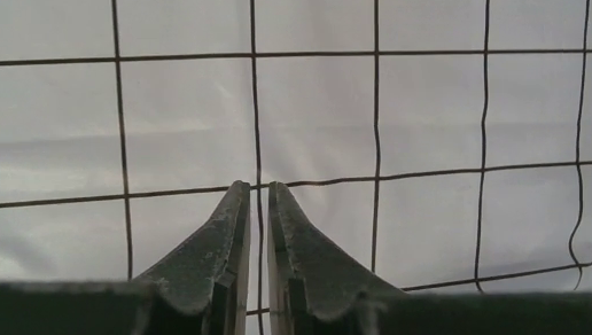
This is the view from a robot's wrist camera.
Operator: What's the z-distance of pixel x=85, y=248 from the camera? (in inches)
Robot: Roughly 12 in.
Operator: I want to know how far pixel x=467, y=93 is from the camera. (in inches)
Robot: It's 14 in away.
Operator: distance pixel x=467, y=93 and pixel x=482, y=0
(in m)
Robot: Around 0.06 m.
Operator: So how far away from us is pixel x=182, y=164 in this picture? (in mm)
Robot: I'd estimate 299 mm.
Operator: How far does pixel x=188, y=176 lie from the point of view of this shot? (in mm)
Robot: Looks like 301 mm.
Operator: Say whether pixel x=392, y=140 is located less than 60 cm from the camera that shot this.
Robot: yes
